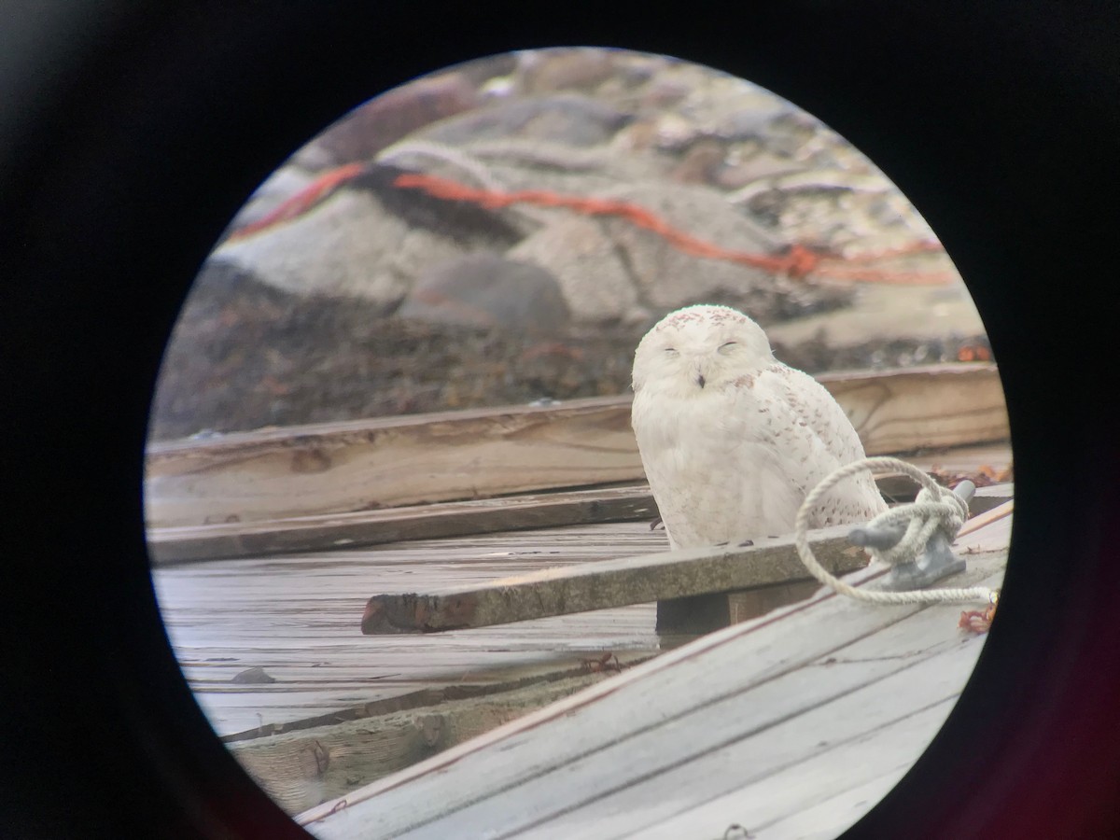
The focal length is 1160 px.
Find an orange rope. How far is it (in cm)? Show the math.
Pixel: (615, 208)
Endpoints: (234, 231), (951, 275)
Size in the image = √((951 - 234)² + (275 - 231)²) = 718 px
Real size ≈ 122.0 cm
Depth = focal length × real size / size in the image = 1160 × 122.0 / 718 = 197.1 cm
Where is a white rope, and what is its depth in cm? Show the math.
Pixel: (911, 541)
Endpoints: (801, 505), (998, 590)
Size in the image = √((998 - 801)² + (590 - 505)²) = 215 px
Real size ≈ 35.2 cm
Depth = focal length × real size / size in the image = 1160 × 35.2 / 215 = 189.9 cm
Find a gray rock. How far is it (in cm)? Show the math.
Pixel: (364, 242)
Endpoints: (212, 262), (511, 229)
Size in the image = √((511 - 212)² + (262 - 229)²) = 301 px
Real size ≈ 51.2 cm
Depth = focal length × real size / size in the image = 1160 × 51.2 / 301 = 197.3 cm
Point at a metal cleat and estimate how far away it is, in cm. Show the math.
Pixel: (924, 561)
Endpoints: (853, 544), (956, 536)
Size in the image = √((956 - 853)² + (544 - 536)²) = 103 px
Real size ≈ 17.0 cm
Depth = focal length × real size / size in the image = 1160 × 17.0 / 103 = 191.5 cm
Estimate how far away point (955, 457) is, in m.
1.996
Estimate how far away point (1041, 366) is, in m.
2.036
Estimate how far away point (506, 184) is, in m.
1.971
